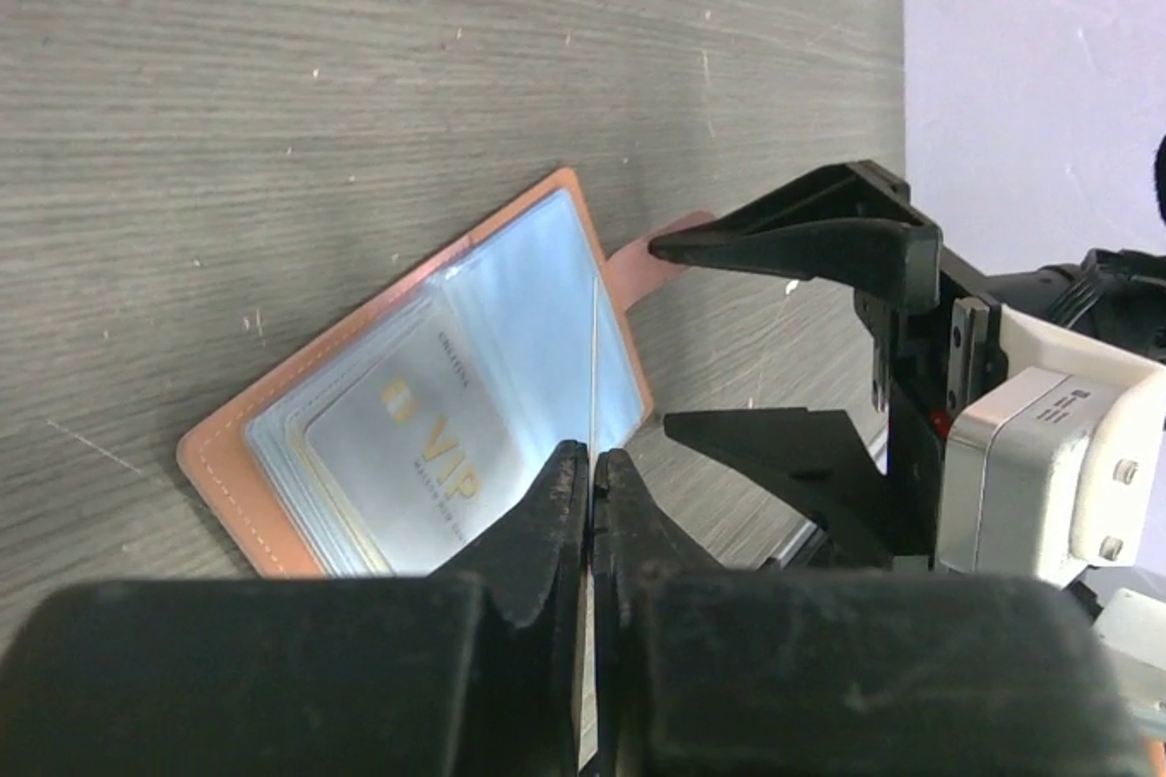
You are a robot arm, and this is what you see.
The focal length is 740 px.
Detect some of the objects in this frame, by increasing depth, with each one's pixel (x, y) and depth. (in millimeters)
brown leather cardholder: [216, 457], 156 mm
white VIP card: [416, 457], 193 mm

